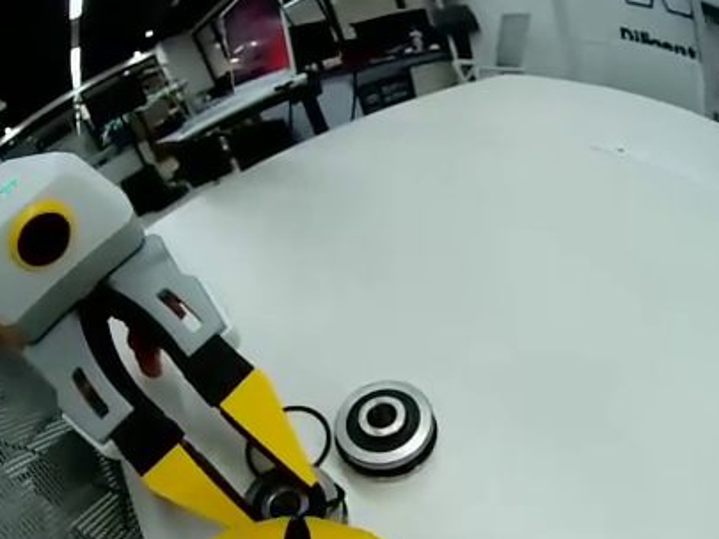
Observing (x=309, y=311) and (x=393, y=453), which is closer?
(x=393, y=453)

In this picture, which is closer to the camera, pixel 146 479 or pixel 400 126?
pixel 146 479

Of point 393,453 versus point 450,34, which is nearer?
point 393,453

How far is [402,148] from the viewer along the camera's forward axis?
49.7 centimetres

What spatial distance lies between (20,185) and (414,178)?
361 mm

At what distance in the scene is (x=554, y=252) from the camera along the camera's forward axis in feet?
0.810

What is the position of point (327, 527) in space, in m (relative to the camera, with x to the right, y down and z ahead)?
(-0.007, 0.071, 0.086)

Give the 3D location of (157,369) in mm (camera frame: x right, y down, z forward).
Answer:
(-116, 56, 188)

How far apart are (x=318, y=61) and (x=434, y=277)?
2693 mm

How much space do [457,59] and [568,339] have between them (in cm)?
245.5

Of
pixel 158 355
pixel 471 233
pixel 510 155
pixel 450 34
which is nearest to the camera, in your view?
pixel 158 355

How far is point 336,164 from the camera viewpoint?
1.639ft

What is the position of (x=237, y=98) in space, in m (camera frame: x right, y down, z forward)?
(-0.249, -0.387, 0.735)

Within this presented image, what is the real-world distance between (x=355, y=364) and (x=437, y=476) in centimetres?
8.0

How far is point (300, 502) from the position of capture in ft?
0.399

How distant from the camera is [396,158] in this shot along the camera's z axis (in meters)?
0.463

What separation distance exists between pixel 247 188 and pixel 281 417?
0.436 metres

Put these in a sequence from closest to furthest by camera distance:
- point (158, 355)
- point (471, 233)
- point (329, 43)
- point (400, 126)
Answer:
1. point (158, 355)
2. point (471, 233)
3. point (400, 126)
4. point (329, 43)

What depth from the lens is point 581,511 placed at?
109mm

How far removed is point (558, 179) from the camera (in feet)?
1.119

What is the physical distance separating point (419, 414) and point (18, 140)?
6.099 m

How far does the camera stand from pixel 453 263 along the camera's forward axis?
0.259 metres

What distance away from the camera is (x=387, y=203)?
1.176 ft
